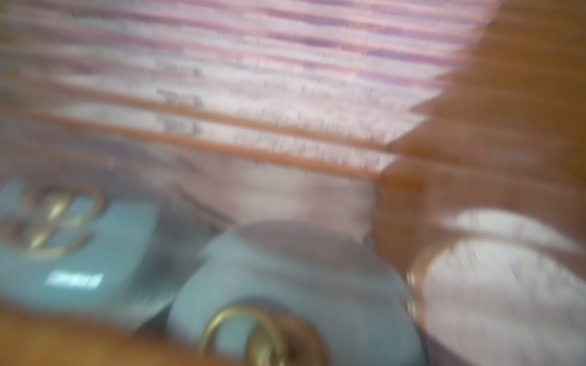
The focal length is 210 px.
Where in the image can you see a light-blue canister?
(285,278)

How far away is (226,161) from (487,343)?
25.5 centimetres

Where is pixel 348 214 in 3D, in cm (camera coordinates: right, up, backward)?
(5.6, -3.0, -19.2)

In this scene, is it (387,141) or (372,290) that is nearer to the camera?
(372,290)

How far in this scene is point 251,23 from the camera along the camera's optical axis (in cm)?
32.3

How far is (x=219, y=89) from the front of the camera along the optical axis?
10.09 inches

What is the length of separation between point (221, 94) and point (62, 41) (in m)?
0.25

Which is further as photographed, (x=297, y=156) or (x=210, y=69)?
(x=210, y=69)

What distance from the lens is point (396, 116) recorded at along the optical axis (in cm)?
24.8

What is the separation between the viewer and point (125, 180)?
199 mm

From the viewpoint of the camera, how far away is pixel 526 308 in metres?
0.16

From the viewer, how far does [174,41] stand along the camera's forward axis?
0.30 m

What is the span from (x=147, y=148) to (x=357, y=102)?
244 mm

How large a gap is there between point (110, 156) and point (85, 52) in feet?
0.60

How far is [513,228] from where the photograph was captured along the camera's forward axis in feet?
0.63

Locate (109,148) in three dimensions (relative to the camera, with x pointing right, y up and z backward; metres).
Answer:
(-0.185, 0.030, -0.213)

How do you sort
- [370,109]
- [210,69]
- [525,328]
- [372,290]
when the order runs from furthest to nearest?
[210,69] → [370,109] → [525,328] → [372,290]

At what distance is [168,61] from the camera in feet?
0.91
